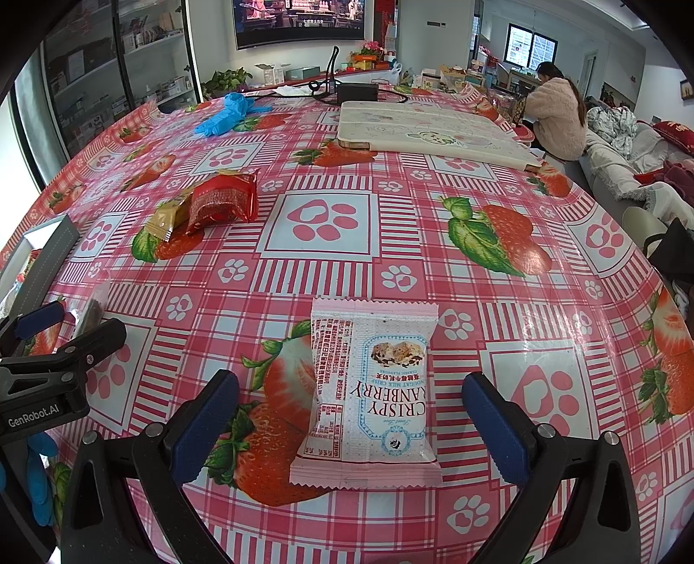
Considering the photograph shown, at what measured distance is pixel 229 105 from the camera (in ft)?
1.074

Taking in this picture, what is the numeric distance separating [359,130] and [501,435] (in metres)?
0.294

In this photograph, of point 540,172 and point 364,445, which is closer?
point 364,445

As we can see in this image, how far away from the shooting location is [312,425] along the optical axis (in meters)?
0.098

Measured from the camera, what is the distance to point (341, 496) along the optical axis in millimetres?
85

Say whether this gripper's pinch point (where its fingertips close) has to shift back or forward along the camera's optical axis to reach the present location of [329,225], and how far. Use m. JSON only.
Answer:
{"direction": "forward", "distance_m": 0.042}

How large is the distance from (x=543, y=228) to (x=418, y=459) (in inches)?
8.06

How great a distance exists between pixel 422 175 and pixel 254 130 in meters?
0.238

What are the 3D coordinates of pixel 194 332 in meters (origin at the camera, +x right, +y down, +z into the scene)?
(-0.083, 0.019, 0.126)

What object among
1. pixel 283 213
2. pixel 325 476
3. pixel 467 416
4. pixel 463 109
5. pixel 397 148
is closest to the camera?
pixel 325 476

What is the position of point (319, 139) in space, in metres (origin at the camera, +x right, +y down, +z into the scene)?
(-0.034, -0.175, 0.260)

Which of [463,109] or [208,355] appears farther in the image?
[463,109]

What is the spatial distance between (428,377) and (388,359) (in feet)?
0.093

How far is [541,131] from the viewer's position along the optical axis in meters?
1.169

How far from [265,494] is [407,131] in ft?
1.087

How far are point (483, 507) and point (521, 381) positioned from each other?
65 mm

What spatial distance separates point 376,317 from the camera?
11.5 cm

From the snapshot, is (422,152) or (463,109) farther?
(463,109)

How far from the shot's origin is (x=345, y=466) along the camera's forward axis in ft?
0.269

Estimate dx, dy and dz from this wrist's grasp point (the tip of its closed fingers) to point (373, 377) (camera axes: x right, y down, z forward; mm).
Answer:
(8, -7, -33)

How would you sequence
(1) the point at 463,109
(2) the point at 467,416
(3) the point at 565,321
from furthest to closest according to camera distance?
(1) the point at 463,109 → (3) the point at 565,321 → (2) the point at 467,416

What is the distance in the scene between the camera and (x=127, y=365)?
11.2cm

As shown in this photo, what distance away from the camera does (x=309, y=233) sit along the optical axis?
6.56 inches

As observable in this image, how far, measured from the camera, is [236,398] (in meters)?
0.103

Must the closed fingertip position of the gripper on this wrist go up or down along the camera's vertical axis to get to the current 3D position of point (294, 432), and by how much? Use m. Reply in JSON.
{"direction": "down", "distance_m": 0.020}

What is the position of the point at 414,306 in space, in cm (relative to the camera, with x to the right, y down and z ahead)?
(3.0, 0.4, 12.0)

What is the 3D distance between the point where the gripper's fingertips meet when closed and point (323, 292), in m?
0.044
